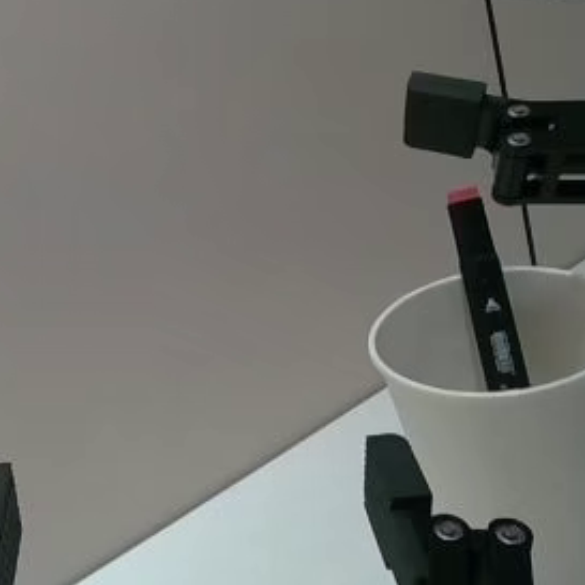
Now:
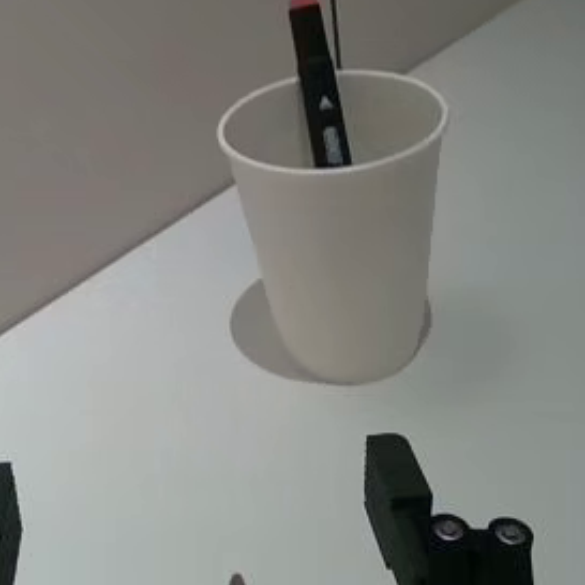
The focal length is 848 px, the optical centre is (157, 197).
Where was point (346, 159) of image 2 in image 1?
[519, 370]
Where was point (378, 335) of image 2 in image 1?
[570, 575]
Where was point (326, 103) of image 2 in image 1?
[493, 306]
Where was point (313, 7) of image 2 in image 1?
[475, 202]
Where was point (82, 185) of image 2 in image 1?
[244, 377]
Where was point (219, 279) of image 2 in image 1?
hidden
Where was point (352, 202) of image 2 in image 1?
[520, 426]
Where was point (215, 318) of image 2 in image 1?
hidden
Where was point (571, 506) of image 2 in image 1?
out of view
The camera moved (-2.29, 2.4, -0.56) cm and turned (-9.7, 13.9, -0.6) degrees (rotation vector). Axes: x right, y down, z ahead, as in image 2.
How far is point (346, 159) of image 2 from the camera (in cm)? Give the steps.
Match in image 1: (519, 370)
Lens distortion: small
With the camera's turn undone = (519, 370) rotated by (9.7, -13.9, 0.6) degrees = (289, 219)
Shift in y = 219 - 159 = 60 px
Pixels from centre = 219 - 197 = 22 px
Depth = (focal length * move down - pixels from centre * move ahead) / shift = (848 * 2.4 - 22 * (-0.56)) / 60 = (2035.2 - (-12.32)) / 60 = 2047.52 / 60 = 34.1 cm
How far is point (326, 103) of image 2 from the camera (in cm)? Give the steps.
Match in image 1: (493, 306)
Lens distortion: small
With the camera's turn undone = (493, 306) rotated by (9.7, -13.9, 0.6) degrees = (270, 161)
Shift in y = 161 - 103 = 58 px
Pixels from centre = 161 - 197 = -36 px
Depth = (focal length * move down - pixels from centre * move ahead) / shift = (848 * 2.4 - (-36) * (-0.56)) / 58 = (2035.2 - 20.16) / 58 = 2015.04 / 58 = 34.7 cm
